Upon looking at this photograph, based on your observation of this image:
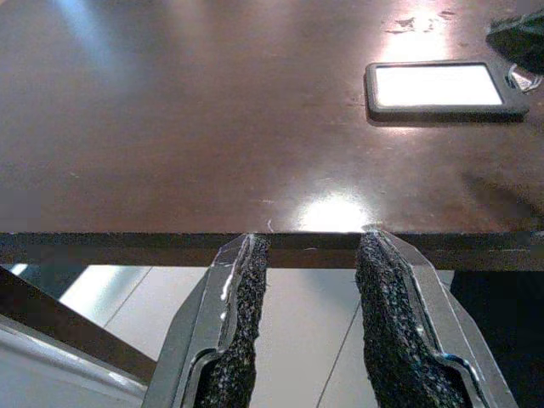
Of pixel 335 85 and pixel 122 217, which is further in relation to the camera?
pixel 335 85

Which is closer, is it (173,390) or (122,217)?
(173,390)

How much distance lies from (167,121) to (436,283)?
0.657ft

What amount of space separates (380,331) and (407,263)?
0.017m

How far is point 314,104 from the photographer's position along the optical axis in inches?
8.86

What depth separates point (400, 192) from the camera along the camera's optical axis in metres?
0.174

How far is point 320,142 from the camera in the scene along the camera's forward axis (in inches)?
7.99

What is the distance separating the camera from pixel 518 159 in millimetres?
177

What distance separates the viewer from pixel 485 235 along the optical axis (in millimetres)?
153

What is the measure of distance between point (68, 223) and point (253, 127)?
0.117m

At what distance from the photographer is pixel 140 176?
19.9 centimetres

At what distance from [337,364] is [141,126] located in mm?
713

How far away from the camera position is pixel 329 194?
17.7 cm

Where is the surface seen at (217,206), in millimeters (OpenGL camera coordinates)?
(-29, -1, -179)

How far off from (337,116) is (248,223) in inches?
3.75

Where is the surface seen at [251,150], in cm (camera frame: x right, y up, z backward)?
(-1.4, 3.2, -20.4)

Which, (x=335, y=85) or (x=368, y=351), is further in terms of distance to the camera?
(x=335, y=85)

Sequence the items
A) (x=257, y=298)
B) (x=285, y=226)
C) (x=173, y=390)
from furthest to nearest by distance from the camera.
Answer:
(x=285, y=226), (x=257, y=298), (x=173, y=390)

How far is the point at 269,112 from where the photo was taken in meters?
0.224

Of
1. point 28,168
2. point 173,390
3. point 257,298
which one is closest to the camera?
point 173,390

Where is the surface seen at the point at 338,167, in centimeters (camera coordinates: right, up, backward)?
(3.5, 2.0, -18.9)

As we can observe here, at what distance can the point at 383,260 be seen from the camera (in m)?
0.090

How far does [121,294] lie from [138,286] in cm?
4.8
